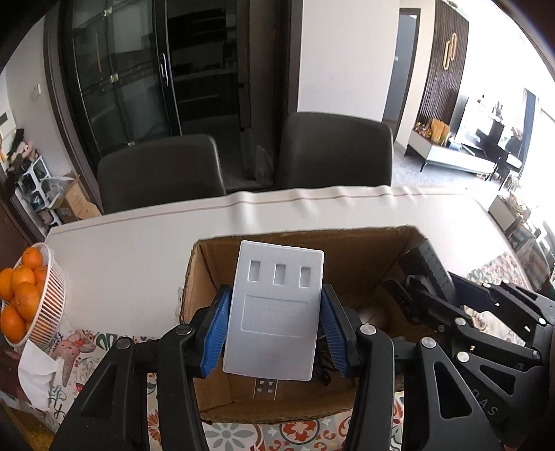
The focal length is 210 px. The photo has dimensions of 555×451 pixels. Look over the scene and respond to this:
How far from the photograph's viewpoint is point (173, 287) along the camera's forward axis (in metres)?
0.316

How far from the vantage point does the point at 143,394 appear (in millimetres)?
51

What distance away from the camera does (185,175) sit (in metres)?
0.461

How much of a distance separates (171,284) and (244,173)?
1.466m

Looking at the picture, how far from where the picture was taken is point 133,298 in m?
0.294

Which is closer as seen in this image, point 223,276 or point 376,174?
point 223,276

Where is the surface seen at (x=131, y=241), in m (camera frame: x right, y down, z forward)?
(-0.301, 0.013, 0.374)

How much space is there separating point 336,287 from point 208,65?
3.263 metres

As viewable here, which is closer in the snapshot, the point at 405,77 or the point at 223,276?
the point at 223,276

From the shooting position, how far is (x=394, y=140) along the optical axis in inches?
95.47

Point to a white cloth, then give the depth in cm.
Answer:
(138, 250), 36.0 cm

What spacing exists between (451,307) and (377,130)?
65.9cm

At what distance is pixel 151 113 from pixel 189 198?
1.019 m

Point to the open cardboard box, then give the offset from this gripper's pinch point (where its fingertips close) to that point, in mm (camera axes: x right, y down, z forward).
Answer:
(347, 243), offset (71, -28, 73)

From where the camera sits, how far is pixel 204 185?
18.81 inches

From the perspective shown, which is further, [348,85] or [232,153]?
[232,153]

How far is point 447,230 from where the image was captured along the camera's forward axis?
40.9 cm

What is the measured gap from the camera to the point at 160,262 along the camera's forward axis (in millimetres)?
346

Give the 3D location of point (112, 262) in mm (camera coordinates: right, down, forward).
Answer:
(-331, 53, 339)
